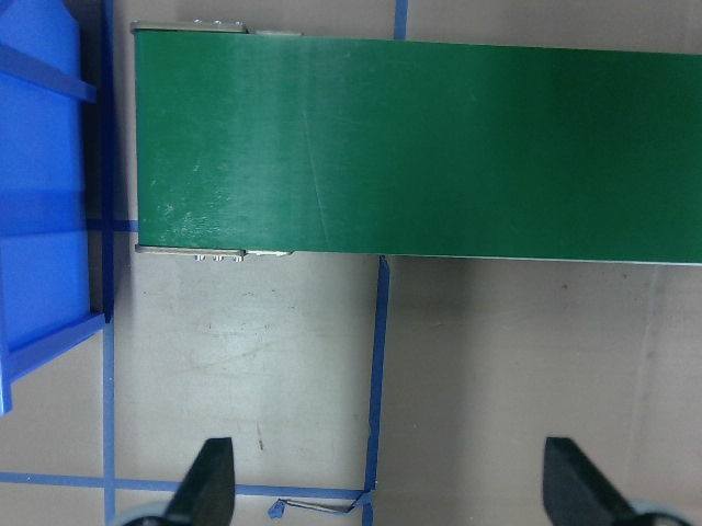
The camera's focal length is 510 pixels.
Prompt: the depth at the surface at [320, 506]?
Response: Close to 47.3cm.

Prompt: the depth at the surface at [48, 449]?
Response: Close to 46.3cm.

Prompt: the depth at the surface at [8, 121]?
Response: Close to 32.0cm.

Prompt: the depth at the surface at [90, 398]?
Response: Close to 45.7cm.

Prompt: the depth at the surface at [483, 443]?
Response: Close to 46.8cm.

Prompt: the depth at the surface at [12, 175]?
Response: Close to 32.8cm.

